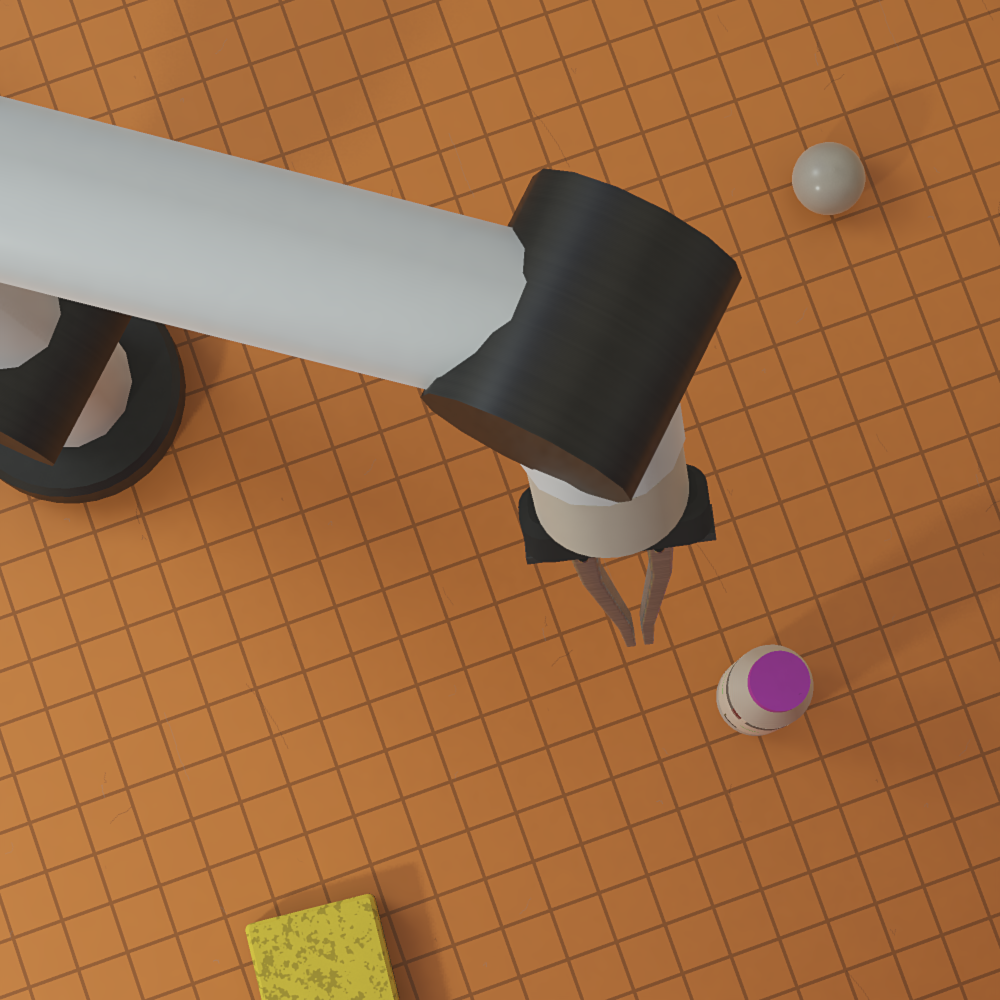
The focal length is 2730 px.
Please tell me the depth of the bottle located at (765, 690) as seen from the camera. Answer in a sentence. The depth is 4.4 ft.
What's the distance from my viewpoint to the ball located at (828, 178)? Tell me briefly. About 4.8 ft from the camera.
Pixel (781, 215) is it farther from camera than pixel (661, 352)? Yes.
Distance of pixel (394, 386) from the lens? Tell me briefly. Around 4.9 ft.
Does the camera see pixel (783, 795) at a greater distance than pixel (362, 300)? Yes.
